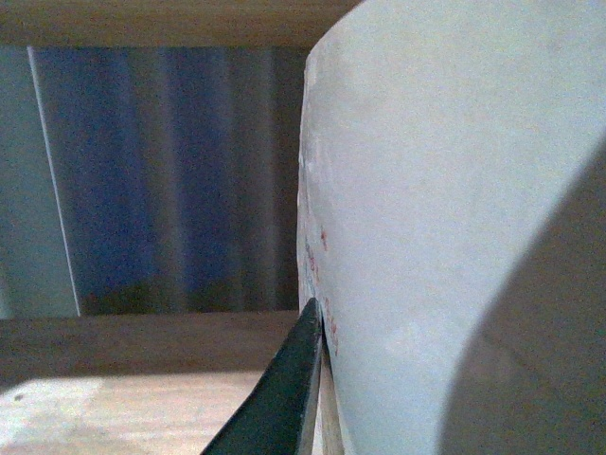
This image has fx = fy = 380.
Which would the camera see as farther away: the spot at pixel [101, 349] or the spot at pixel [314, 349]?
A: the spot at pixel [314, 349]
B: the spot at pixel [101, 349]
B
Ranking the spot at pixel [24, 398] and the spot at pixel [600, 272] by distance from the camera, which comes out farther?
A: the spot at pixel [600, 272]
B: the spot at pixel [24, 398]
B
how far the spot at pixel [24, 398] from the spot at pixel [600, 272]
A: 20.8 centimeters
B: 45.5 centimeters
B
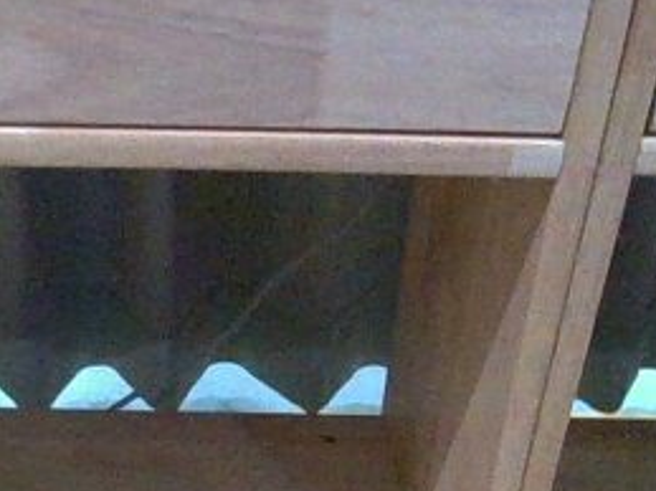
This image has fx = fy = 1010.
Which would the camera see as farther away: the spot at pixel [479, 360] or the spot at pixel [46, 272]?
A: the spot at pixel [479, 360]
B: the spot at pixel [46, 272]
B
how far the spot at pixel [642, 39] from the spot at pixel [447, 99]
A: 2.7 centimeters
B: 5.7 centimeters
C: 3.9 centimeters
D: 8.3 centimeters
D
